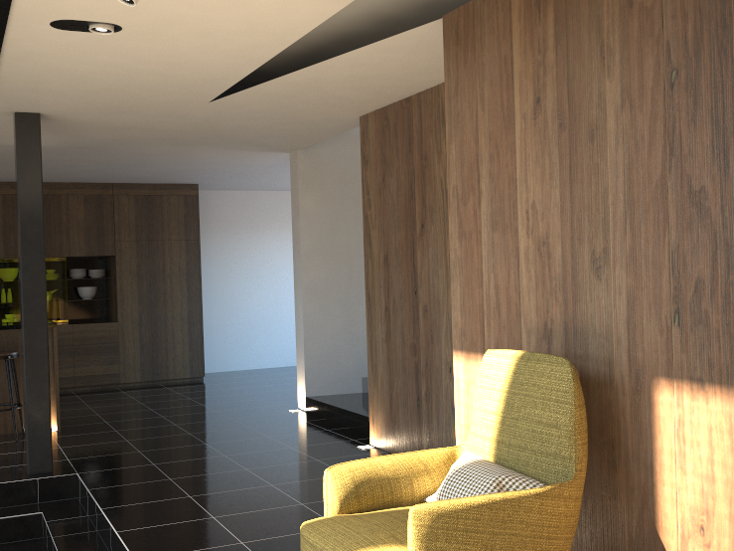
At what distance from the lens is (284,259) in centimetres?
1349

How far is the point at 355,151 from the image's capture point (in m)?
9.24

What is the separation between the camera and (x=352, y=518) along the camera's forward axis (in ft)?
10.8

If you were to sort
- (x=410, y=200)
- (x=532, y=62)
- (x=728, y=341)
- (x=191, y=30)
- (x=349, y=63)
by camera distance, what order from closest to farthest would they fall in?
(x=728, y=341) < (x=532, y=62) < (x=191, y=30) < (x=349, y=63) < (x=410, y=200)

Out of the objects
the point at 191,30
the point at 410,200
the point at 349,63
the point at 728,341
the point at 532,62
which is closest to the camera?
the point at 728,341

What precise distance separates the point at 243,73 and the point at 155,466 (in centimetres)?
307

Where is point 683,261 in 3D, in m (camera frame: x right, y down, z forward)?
(1.08, -0.05, 3.02)

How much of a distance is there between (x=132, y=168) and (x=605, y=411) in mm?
7799

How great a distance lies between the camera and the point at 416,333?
644 centimetres

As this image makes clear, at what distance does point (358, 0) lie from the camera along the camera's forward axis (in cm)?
514

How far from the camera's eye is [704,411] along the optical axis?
9.70ft

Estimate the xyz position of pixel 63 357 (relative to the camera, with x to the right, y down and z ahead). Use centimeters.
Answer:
(-391, 105, 1125)

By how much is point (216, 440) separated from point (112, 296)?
4.83 m

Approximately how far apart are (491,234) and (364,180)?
321 cm

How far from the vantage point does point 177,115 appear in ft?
22.6

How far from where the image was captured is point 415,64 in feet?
17.8

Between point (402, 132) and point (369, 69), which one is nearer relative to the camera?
point (369, 69)

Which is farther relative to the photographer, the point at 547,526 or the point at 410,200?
the point at 410,200

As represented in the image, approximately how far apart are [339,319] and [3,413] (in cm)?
338

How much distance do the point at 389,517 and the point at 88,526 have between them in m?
3.21

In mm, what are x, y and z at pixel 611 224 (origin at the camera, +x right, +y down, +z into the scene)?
(922, -193, 3341)

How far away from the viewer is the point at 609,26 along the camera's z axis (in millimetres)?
3316

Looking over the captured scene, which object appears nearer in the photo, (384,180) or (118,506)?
(118,506)
